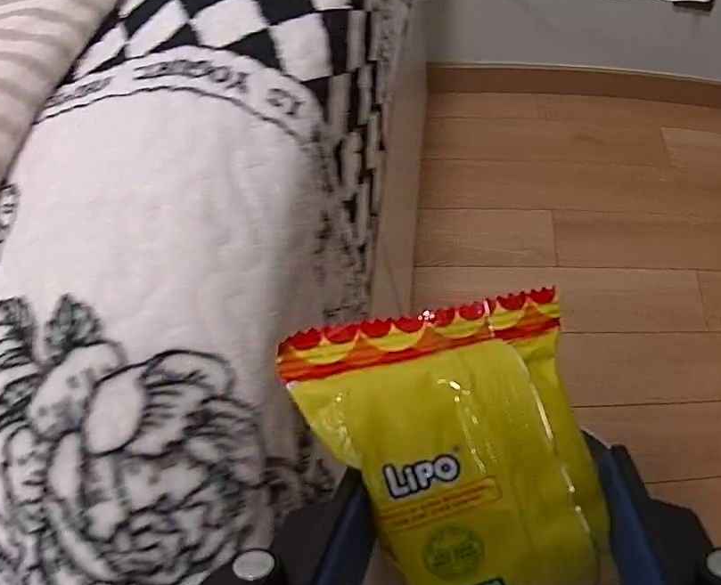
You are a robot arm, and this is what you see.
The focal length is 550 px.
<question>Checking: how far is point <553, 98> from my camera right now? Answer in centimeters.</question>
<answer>Its depth is about 109.2 cm.</answer>
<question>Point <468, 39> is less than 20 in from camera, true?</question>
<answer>No.</answer>
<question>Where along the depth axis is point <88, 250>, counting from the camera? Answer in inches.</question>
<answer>Estimated at 7.9 in.</answer>
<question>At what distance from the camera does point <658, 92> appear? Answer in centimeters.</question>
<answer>The depth is 102.4 cm.</answer>
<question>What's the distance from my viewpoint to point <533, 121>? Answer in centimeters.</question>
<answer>Roughly 106.4 cm from the viewpoint.</answer>
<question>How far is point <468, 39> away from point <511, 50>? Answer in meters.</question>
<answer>My estimate is 0.094 m.</answer>
